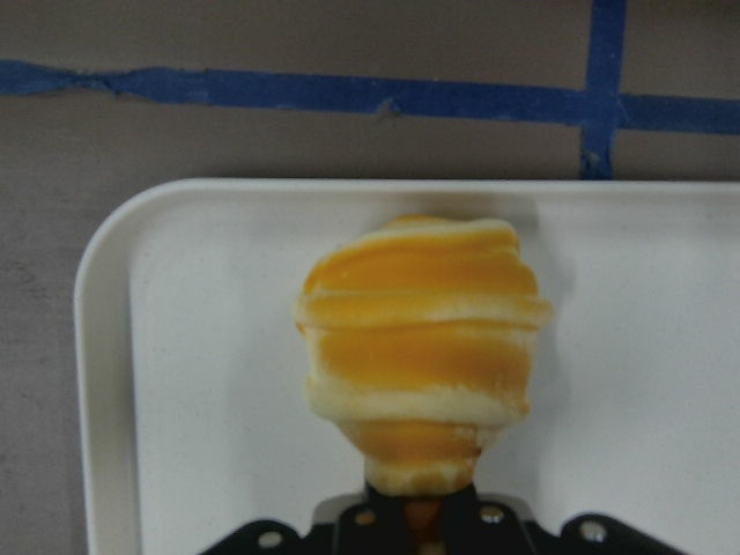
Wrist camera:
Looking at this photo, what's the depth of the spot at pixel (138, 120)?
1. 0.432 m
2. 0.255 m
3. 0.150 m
3.
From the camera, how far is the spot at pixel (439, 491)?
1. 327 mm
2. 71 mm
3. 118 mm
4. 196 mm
3.
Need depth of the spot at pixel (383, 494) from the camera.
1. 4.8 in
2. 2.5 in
1.
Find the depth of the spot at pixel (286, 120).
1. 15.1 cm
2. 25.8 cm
1.
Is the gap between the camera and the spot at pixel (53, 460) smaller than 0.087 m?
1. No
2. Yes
1.
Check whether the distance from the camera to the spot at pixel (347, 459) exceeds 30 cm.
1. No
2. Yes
1.
